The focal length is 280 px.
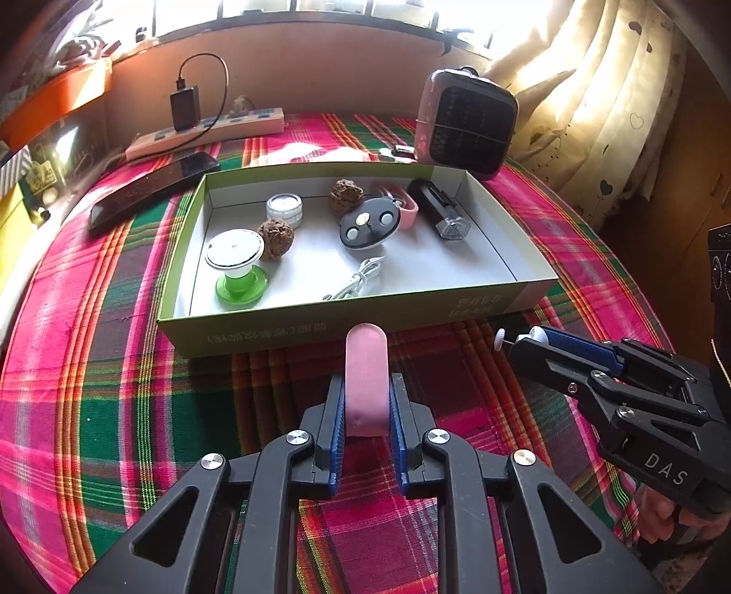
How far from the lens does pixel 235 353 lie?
5.44 inches

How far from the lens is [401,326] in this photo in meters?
0.15

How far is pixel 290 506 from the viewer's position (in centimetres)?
5.6

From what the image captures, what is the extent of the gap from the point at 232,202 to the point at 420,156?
0.711ft

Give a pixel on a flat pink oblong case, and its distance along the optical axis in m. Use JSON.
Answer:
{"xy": [367, 379], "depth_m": 0.109}

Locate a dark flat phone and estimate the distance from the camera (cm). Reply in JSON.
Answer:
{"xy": [151, 192], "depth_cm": 20.3}

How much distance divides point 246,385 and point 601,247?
0.46 meters

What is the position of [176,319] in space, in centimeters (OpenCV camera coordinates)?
(-8.3, 0.4, 10.3)

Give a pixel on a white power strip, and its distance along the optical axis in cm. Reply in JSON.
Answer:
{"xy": [209, 136], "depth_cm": 30.0}

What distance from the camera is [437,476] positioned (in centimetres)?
6.5

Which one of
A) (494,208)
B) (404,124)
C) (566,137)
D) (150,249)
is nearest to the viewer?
(150,249)

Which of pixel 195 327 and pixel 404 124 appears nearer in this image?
pixel 195 327

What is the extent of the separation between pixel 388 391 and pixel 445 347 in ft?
0.22

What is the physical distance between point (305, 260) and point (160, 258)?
11.7 cm

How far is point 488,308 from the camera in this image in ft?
0.54

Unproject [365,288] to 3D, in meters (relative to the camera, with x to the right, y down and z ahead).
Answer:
(0.000, -0.014, 0.177)

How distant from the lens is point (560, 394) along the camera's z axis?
0.15 meters

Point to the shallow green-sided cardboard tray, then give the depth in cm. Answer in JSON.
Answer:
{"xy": [256, 336], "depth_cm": 12.9}

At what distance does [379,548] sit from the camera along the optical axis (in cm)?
9.2

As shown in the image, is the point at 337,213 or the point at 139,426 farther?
the point at 337,213

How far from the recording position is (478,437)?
13.0cm
